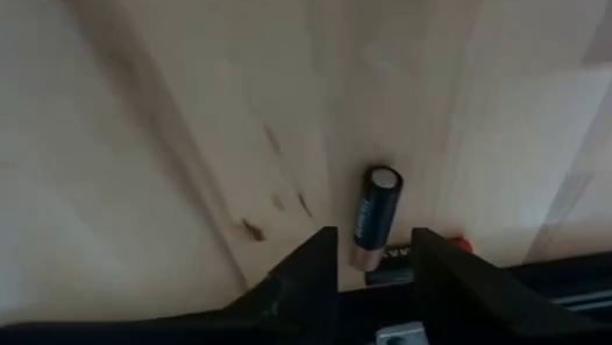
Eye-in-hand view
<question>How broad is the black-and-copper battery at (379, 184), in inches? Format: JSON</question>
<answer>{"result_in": 0.5}</answer>
